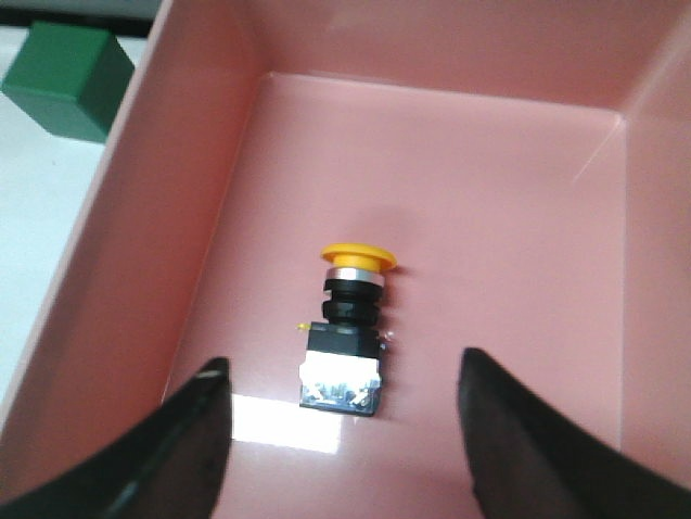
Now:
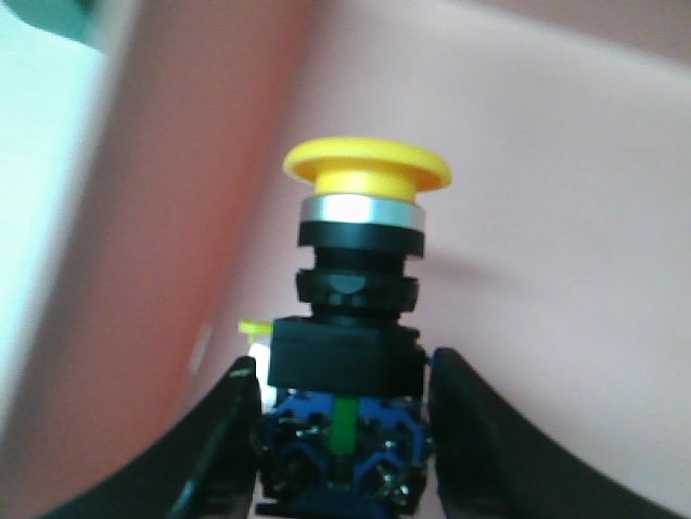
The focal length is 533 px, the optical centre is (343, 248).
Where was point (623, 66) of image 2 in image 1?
[467, 99]
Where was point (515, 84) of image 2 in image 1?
[392, 123]
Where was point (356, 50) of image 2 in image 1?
[275, 116]
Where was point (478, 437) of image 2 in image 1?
on the gripper
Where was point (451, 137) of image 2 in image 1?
[351, 166]
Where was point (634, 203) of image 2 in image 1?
[488, 193]
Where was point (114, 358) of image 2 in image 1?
[120, 337]
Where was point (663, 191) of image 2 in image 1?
[508, 181]
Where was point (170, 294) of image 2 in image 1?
[156, 297]
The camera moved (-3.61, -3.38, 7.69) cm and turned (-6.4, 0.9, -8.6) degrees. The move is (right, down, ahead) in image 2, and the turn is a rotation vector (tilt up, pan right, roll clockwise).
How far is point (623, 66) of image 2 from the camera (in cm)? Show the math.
Match in image 1: (467, 99)
Lens distortion: small
With the camera's turn undone = (467, 99) rotated by (6.4, -0.9, 8.6) degrees = (489, 54)
Parallax in x = 489 - 623 = -134 px
Pixels from centre = 489 - 343 = 146 px
Depth = (focal length × move right - pixels from centre × move ahead) / parallax = (533 × (-3.61) - 146 × 7.69) / (-134) = (-1924.13 - 1122.74) / (-134) = -3046.87 / (-134) = 22.7 cm
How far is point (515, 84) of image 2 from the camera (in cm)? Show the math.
Match in image 1: (392, 123)
Lens distortion: small
With the camera's turn undone = (392, 123) rotated by (6.4, -0.9, 8.6) degrees = (408, 67)
Parallax in x = 408 - 515 = -107 px
Pixels from centre = 408 - 343 = 65 px
Depth = (focal length × move right - pixels from centre × move ahead) / parallax = (533 × (-3.61) - 65 × 7.69) / (-107) = (-1924.13 - 499.85) / (-107) = -2423.98 / (-107) = 22.7 cm
